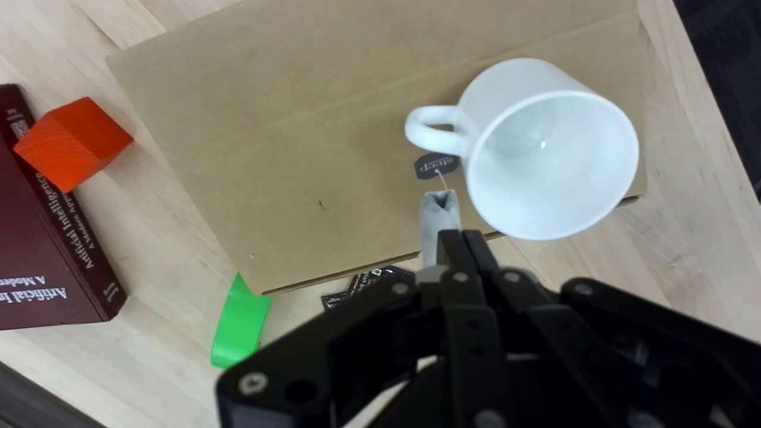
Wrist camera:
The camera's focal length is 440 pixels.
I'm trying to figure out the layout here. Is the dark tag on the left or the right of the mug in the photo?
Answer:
Left.
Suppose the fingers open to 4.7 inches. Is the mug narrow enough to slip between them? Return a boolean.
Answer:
True
